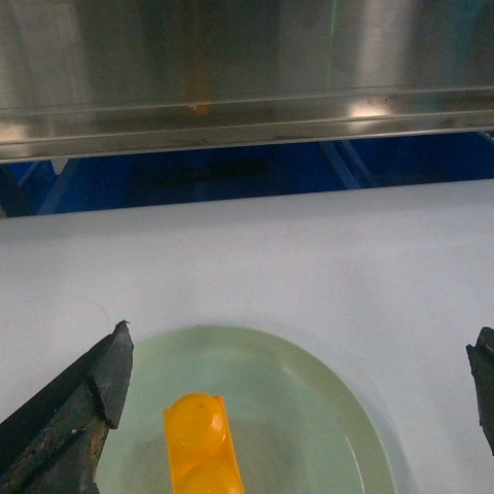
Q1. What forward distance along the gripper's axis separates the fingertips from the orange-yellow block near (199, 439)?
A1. 36 millimetres

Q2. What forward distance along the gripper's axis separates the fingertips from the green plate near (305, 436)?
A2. 72 millimetres

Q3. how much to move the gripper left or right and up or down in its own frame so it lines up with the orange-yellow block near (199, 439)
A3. 35 millimetres left, 86 millimetres down

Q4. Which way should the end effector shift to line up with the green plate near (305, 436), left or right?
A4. right

